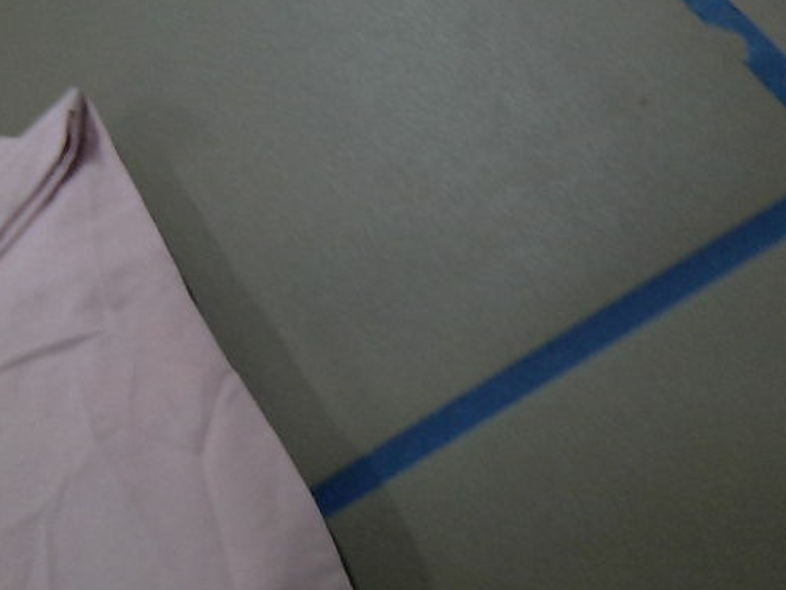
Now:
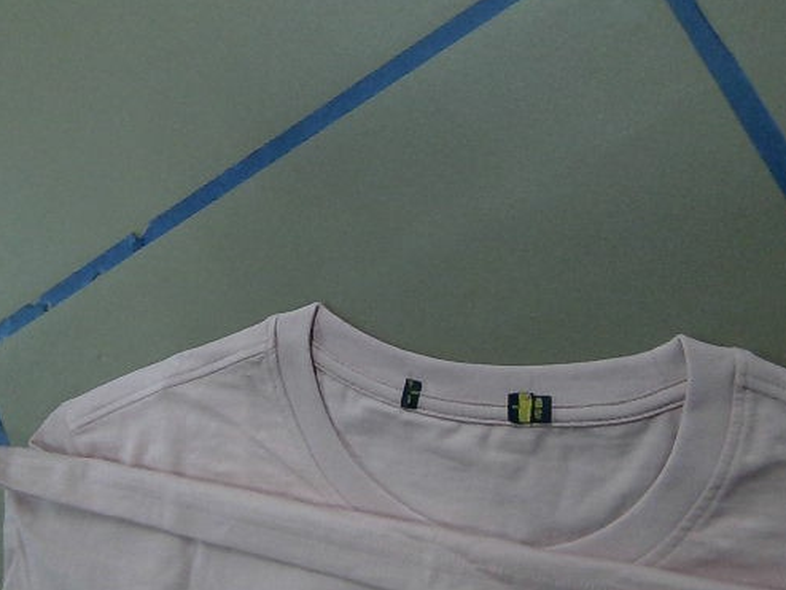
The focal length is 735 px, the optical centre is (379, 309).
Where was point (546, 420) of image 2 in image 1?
out of view
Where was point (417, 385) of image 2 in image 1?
out of view
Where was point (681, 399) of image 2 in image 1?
out of view
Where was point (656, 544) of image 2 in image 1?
out of view
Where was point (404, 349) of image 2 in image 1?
out of view
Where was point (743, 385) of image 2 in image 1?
out of view
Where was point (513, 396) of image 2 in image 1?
out of view
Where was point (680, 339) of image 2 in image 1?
out of view
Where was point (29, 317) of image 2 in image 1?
out of view
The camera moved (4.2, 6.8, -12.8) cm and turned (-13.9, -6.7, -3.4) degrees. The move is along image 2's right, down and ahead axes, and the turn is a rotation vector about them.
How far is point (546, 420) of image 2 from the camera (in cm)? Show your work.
Match in image 1: out of view, so can't triangulate
Depth ~ 29.2 cm
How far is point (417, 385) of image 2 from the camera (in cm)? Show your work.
Match in image 1: out of view, so can't triangulate
Depth ~ 31.2 cm
